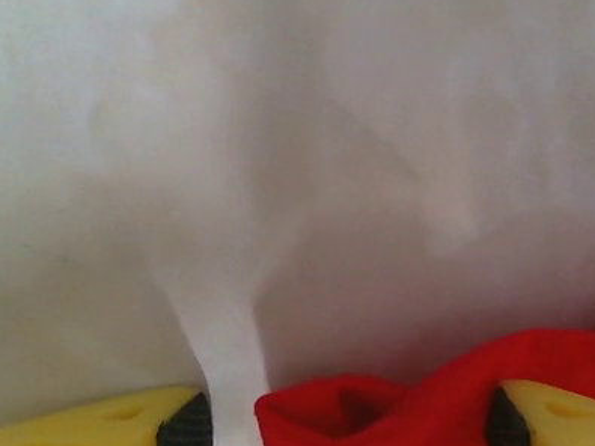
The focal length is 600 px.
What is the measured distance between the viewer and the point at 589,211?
96mm

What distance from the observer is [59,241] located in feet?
0.24

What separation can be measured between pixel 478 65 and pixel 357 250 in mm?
31

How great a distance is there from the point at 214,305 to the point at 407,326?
32 millimetres

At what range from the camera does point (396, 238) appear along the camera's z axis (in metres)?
0.09

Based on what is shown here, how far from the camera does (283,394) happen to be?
92 mm

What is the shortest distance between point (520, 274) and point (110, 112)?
0.224ft

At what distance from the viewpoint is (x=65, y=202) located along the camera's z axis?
7.2 cm

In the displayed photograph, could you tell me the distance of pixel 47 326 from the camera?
7.8 centimetres

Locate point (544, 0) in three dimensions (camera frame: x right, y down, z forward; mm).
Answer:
(34, -30, 77)

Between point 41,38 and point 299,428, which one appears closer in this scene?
point 41,38

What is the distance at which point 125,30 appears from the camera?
6.6 centimetres

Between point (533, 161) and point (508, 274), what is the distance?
0.065 feet

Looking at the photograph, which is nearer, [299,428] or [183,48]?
[183,48]

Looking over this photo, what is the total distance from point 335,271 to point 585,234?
0.147 feet

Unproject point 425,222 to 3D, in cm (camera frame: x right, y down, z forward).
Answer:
(1.9, 0.0, 8.7)

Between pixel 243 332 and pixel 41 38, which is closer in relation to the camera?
pixel 41 38

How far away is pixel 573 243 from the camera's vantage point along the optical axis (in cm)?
9.7

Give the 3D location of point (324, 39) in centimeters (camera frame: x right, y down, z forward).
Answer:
(0.3, -2.3, 7.2)

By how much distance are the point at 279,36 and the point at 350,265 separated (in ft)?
0.11

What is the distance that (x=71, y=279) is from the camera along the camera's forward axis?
0.251 ft
